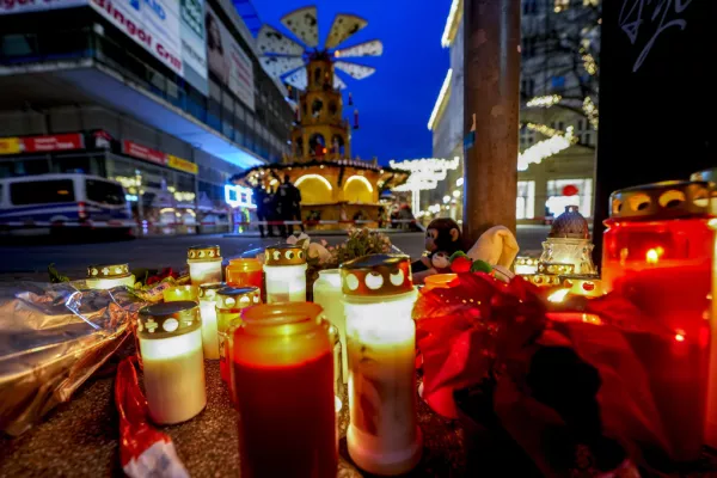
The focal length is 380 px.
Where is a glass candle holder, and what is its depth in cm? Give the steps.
Position in the image: (381, 365)
Opposite edges: (377, 255), (386, 475)
Apparent size = √((386 − 377)² + (475 − 255)²) = 220 px
Real size ≈ 18.6 cm
Distance = focal length × real size / apparent size = 380 × 18.6 / 220 = 32.1 cm
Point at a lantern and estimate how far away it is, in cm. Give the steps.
Position in the image: (669, 294)
Opposite edges: (653, 184), (693, 457)
Apparent size = √((693 − 653)² + (457 − 184)²) = 276 px
Real size ≈ 23.1 cm
Distance = focal length × real size / apparent size = 380 × 23.1 / 276 = 31.8 cm
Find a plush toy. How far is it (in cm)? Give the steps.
Position in the image: (439, 245)
Opposite edges: (422, 271), (453, 220)
Apparent size = √((453 − 422)² + (271 − 220)²) = 60 px
Real size ≈ 12.6 cm
Distance = focal length × real size / apparent size = 380 × 12.6 / 60 = 79.8 cm
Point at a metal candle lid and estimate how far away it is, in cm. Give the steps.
Position in the image: (662, 201)
Opposite edges: (611, 206), (710, 196)
Apparent size = √((710 − 611)² + (206 − 196)²) = 100 px
Real size ≈ 8.2 cm
Distance = focal length × real size / apparent size = 380 × 8.2 / 100 = 31.2 cm
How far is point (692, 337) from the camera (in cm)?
31.7
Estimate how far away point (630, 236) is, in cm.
33.6
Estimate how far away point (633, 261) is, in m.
0.34
